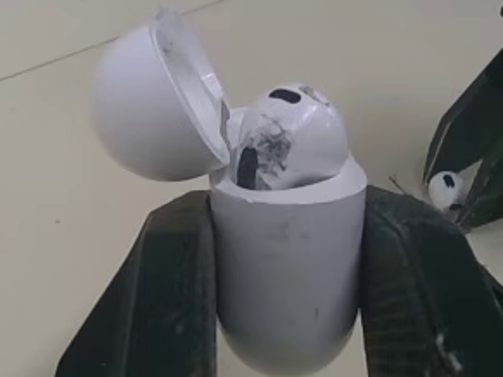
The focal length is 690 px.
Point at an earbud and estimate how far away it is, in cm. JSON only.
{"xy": [292, 142], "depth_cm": 8.0}
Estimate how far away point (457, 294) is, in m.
0.068
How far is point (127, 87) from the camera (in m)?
0.082
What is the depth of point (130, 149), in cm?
8.5
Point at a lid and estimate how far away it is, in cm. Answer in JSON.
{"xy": [158, 104], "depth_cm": 8.1}
